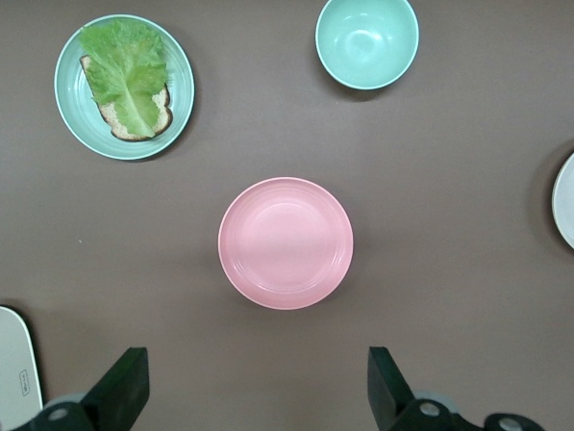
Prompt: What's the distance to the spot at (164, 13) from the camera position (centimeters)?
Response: 53.1

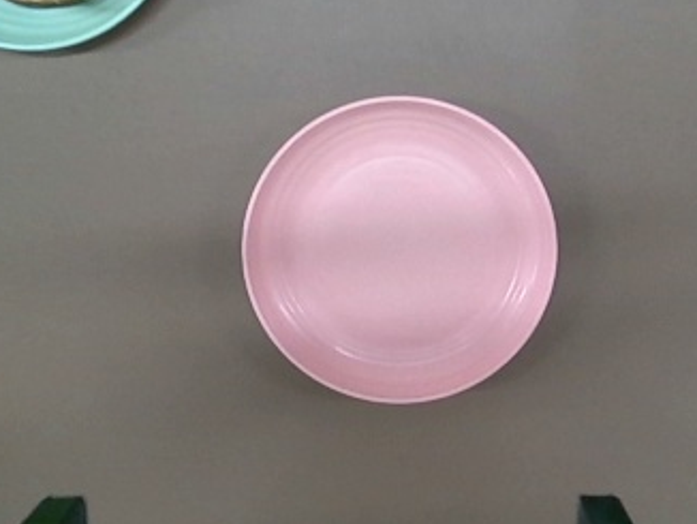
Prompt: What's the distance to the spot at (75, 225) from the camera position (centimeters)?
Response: 55.5

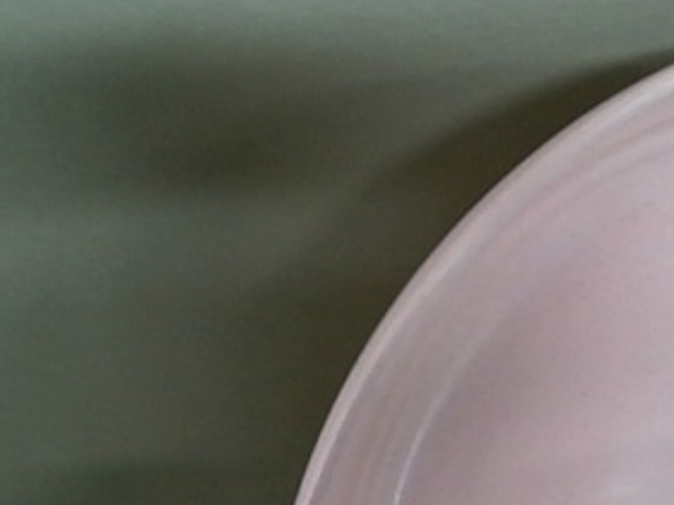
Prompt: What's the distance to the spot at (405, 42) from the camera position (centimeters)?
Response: 17.3

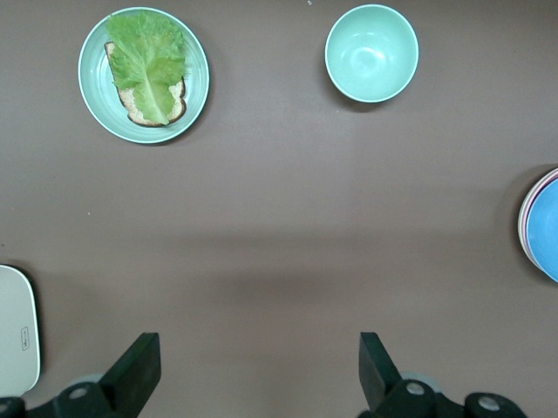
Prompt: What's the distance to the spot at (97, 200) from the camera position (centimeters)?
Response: 56.2

